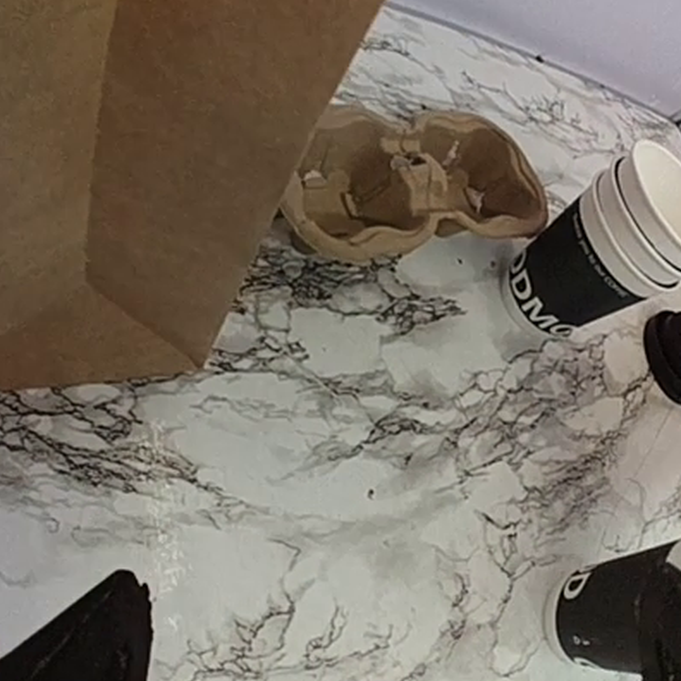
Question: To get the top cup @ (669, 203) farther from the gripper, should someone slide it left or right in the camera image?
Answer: right

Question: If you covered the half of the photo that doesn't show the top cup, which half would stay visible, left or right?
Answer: right

